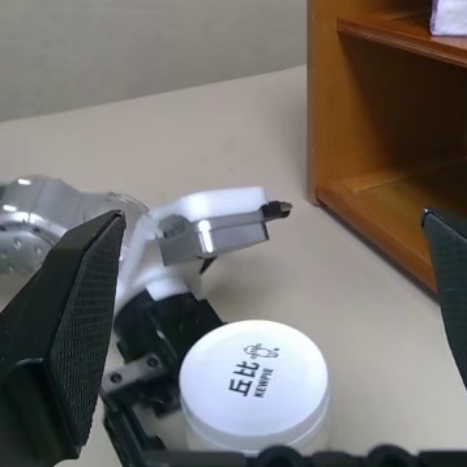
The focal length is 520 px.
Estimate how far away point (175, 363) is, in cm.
23.5
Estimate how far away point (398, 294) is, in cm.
36.3
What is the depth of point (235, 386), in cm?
18.6
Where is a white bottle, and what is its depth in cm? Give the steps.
Pixel: (255, 377)
Edge pixels: (180, 388), (328, 388)
Size in the image = 328 − 180 = 148 px
Physical size ≈ 5.3 cm
Distance = focal length × physical size / size in the image = 520 × 5.3 / 148 = 18.6 cm
